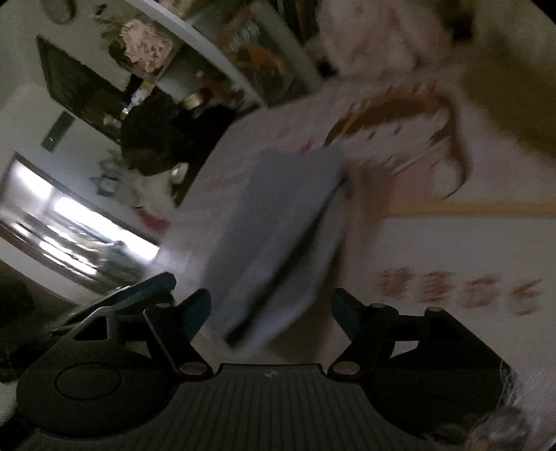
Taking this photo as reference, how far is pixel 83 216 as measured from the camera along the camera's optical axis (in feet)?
7.87

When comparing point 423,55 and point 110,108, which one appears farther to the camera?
point 110,108

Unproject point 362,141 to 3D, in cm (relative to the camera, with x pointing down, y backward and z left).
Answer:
(-11.4, -29.8, -11.8)

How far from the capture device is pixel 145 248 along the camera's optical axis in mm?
2924

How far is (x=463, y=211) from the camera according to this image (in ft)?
0.56

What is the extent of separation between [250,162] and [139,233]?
2.74m

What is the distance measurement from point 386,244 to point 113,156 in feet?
9.06

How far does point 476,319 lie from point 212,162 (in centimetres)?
67.6

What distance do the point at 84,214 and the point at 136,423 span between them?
3.13 m

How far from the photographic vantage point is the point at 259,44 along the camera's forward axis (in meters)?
0.42

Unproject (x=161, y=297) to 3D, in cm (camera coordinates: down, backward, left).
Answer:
(6.3, -23.0, 10.3)

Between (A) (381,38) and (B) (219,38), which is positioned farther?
(B) (219,38)

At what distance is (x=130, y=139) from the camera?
74.2 centimetres

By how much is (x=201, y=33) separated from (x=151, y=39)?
0.17 m

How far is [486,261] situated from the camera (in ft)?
0.46

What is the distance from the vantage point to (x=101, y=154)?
2172 millimetres

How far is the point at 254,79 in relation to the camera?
0.53 meters

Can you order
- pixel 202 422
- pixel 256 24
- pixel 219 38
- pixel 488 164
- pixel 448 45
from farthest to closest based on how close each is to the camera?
pixel 219 38 > pixel 256 24 > pixel 448 45 > pixel 488 164 > pixel 202 422

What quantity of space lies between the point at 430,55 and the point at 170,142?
71.6 cm

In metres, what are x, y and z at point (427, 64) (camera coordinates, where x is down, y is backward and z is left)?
(-0.239, -0.262, -0.226)

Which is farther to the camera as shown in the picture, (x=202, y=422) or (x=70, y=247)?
(x=70, y=247)

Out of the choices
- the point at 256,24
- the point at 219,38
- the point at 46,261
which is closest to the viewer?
the point at 256,24

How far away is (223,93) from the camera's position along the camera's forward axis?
27.41 inches
